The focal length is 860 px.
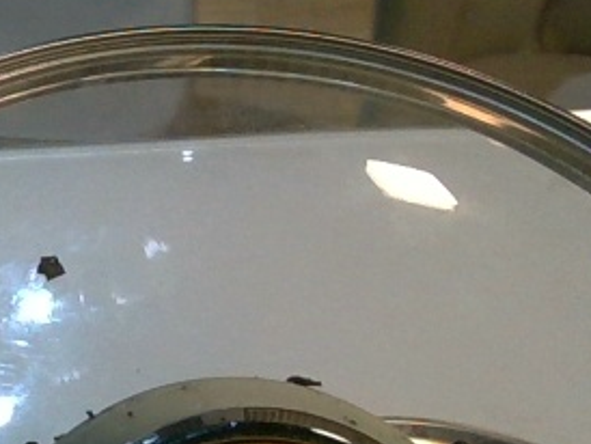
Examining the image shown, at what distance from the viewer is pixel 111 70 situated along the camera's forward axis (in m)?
0.16

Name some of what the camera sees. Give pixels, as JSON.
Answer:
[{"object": "glass lid", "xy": [188, 50]}]

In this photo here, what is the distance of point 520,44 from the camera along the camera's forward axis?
3.614 ft

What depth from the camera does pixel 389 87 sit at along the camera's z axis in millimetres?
168

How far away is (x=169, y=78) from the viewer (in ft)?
0.54

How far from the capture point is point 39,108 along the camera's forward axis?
0.532 ft

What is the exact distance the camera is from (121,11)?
114.0cm
